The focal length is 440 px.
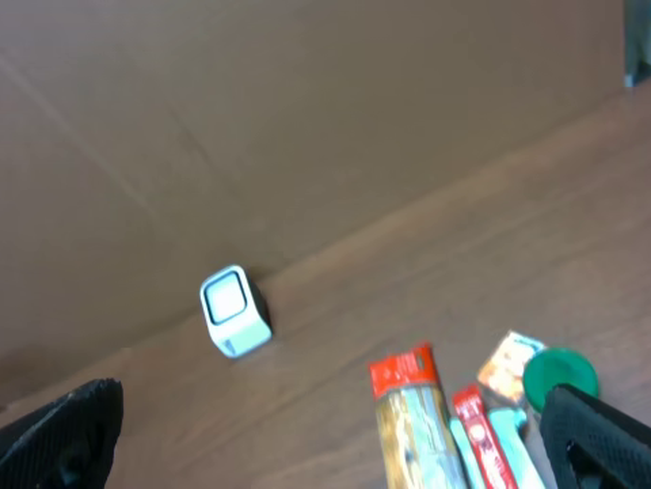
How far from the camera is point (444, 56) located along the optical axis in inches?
25.29

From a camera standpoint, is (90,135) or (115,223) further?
(115,223)

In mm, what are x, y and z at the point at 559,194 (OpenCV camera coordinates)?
(352, -75, 652)

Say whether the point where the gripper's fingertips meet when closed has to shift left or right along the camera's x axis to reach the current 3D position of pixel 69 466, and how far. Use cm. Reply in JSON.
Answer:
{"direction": "left", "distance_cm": 4.9}

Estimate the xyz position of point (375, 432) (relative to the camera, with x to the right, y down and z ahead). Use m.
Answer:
(0.062, 0.233, 0.545)

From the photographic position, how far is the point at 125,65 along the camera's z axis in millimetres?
585

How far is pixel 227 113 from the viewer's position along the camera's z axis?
25.57 inches

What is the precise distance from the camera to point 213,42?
1.914 feet

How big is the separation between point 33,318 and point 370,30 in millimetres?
797

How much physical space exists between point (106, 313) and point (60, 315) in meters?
0.084

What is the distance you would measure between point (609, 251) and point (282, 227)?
50.6 cm

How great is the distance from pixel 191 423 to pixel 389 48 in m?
0.642

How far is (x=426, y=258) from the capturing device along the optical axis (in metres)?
0.694

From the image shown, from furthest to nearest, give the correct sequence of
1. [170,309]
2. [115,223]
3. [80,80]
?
[170,309] > [115,223] > [80,80]

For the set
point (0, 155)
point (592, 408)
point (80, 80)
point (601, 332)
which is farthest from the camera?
point (0, 155)

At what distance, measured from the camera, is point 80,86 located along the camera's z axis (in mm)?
593

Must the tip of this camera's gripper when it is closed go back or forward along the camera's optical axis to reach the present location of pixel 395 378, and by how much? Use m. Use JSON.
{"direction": "forward", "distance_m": 0.441}

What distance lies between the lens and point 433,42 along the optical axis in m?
0.627

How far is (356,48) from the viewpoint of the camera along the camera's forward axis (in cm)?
61.6

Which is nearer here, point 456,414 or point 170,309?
point 456,414

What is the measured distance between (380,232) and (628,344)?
413 mm

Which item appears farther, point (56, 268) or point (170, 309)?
point (170, 309)

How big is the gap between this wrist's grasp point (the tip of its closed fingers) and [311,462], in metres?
0.522

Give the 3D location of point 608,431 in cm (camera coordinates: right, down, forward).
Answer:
(4.7, 3.1, 7.1)

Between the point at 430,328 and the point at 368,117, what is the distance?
1.094ft

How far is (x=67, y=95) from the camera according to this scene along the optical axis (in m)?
0.599

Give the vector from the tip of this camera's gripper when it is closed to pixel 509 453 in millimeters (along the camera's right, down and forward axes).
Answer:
(180, 171, 335)
